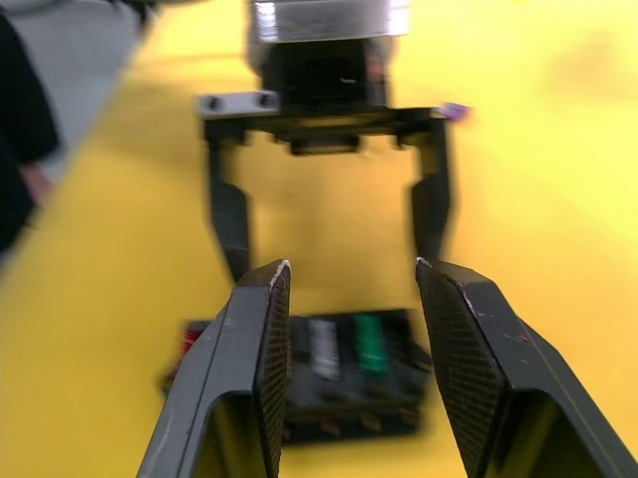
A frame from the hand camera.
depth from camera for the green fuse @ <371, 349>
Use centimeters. 13.8 cm
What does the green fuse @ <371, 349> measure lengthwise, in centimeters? 2.1 cm
